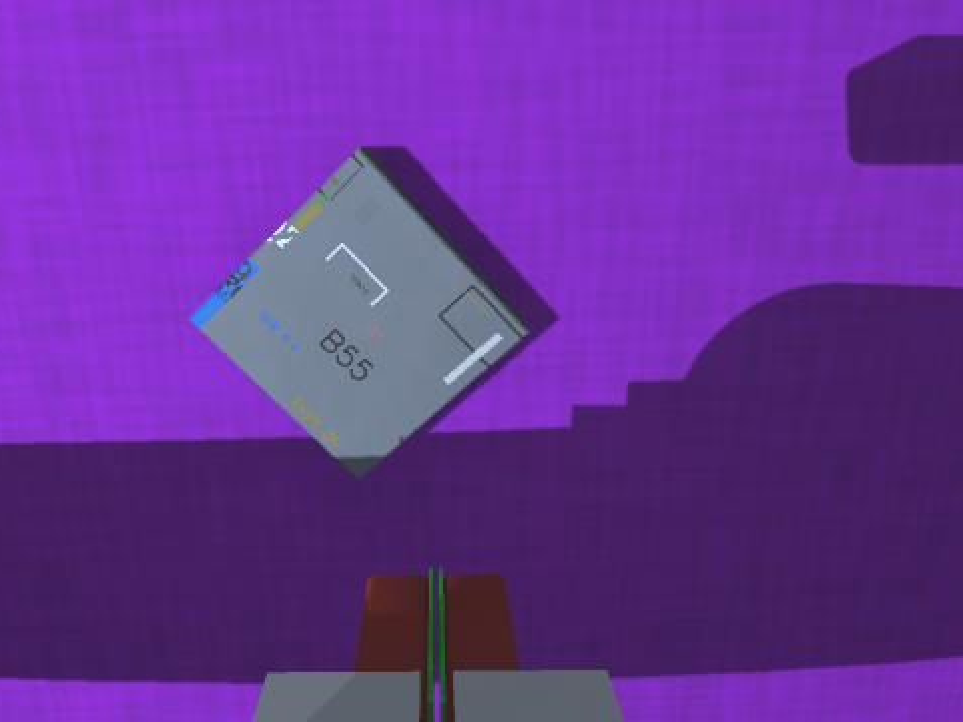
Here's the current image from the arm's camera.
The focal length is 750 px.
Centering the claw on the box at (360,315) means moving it 2.2 centimeters left and 2.9 centimeters up.
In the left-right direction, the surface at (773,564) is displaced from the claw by 12.2 centimeters right.
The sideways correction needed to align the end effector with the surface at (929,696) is 18.9 centimeters right.
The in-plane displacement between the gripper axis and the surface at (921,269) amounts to 15.5 centimeters right and 3.8 centimeters up.
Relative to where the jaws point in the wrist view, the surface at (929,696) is 12.7 centimeters down.
